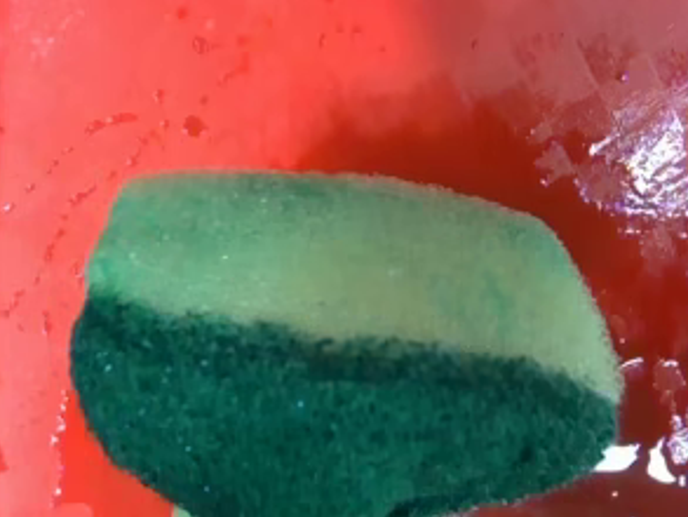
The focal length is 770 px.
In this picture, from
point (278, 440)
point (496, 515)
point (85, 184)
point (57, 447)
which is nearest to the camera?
point (278, 440)

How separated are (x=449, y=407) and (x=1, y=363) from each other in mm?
117

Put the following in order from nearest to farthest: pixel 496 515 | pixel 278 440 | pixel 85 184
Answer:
pixel 278 440, pixel 85 184, pixel 496 515

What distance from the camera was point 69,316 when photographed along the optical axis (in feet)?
0.513

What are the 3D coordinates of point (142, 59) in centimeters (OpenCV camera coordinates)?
(-3.7, -3.7, 14.1)

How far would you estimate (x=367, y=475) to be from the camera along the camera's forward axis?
0.241 feet

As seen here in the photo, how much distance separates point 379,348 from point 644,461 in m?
0.163

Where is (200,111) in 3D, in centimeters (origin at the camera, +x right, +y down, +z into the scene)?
(-2.8, -2.8, 14.7)

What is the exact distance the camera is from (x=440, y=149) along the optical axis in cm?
16.1

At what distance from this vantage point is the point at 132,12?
0.451ft

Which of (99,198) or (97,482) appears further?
(97,482)

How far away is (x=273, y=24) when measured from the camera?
14.4cm

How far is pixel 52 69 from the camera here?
0.138 meters

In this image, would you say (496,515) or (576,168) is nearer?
(576,168)

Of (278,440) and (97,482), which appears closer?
(278,440)

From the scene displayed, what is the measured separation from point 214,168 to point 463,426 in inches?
3.60

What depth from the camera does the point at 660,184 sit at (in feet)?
0.576

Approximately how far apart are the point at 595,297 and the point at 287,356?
130 millimetres

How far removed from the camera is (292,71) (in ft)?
0.485

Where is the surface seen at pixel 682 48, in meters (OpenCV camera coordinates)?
(0.071, -0.044, 0.164)

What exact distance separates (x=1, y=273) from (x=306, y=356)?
0.102 meters

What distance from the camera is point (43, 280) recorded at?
0.499 ft

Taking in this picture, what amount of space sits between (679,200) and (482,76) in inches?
2.31
